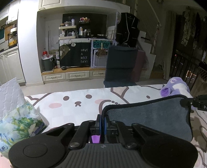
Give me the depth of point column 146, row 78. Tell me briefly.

Point column 146, row 78 sits about 2.38 m away.

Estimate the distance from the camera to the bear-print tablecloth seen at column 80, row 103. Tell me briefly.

0.34 m or so.

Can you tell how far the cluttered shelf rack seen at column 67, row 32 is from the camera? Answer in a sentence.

The camera is 1.44 m from the cluttered shelf rack seen at column 67, row 32.

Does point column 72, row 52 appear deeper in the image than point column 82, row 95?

yes

